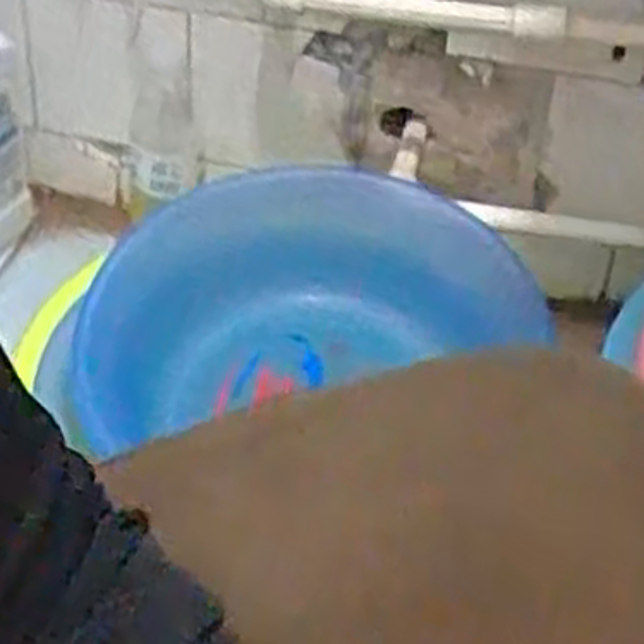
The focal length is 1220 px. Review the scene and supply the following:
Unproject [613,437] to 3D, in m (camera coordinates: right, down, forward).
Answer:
(0.089, 0.035, 0.386)

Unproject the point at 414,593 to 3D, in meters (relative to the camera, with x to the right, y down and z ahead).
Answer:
(0.029, 0.084, 0.395)

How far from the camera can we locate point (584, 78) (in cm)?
95.7

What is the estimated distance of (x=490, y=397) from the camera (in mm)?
395

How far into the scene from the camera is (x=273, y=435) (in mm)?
413

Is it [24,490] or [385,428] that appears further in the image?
[385,428]

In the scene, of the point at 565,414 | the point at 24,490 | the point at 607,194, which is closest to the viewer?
the point at 24,490

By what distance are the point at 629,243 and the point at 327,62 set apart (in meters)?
0.28

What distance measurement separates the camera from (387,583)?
39.8 centimetres

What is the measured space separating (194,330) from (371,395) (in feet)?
1.73

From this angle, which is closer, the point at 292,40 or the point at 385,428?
the point at 385,428

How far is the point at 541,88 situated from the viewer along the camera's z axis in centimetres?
98.4

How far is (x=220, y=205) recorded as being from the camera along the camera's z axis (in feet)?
3.04

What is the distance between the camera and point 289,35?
0.97 meters

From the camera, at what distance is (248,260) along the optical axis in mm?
921

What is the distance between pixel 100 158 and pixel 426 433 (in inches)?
30.01

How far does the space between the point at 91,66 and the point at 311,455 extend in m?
0.71

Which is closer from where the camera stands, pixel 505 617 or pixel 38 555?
pixel 38 555

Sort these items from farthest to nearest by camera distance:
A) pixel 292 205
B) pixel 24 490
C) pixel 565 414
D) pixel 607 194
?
pixel 607 194, pixel 292 205, pixel 565 414, pixel 24 490

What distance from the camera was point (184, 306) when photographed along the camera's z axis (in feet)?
3.03

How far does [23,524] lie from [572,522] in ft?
0.55

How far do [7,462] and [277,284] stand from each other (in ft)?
1.99

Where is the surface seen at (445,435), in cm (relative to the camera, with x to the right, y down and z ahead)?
(3.9, 3.6, 39.9)
